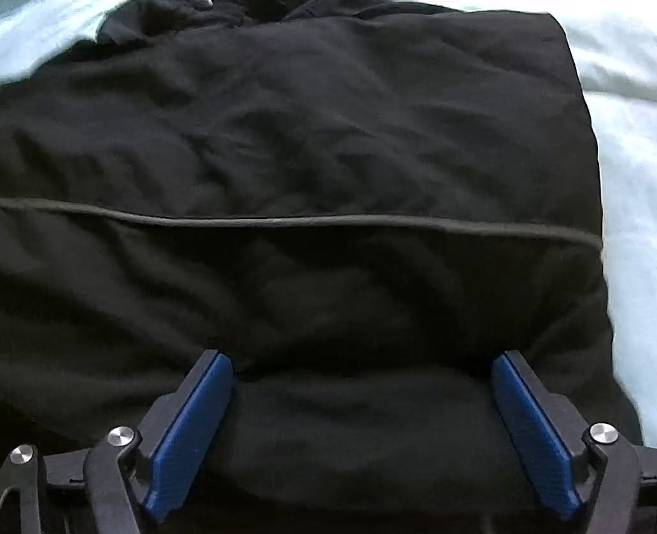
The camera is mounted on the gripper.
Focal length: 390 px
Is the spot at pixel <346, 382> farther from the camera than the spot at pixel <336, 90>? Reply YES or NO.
NO
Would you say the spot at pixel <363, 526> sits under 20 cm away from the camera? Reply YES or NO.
YES
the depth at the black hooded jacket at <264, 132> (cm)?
About 15.0 cm
